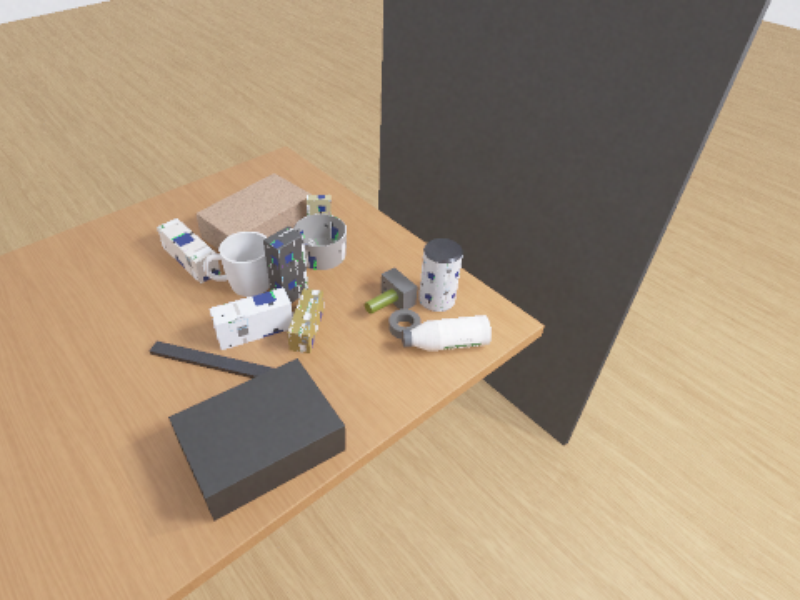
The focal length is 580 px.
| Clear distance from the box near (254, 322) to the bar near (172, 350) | 17 mm |
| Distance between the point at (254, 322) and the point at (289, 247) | 139 mm |
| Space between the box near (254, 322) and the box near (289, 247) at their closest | 14 mm |
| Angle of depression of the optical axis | 44 degrees |
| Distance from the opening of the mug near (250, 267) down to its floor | 86 mm |
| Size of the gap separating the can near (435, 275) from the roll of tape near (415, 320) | 33 mm |
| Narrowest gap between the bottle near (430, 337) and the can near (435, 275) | 48 mm |
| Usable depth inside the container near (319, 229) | 55 mm |
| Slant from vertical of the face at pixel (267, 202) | 90 degrees |
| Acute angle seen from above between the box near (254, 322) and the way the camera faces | 61 degrees |
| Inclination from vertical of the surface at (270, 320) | 0 degrees |
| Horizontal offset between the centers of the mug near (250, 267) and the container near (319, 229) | 155 mm |
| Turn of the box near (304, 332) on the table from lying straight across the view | 83 degrees |
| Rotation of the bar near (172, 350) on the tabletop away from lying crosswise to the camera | 13 degrees |
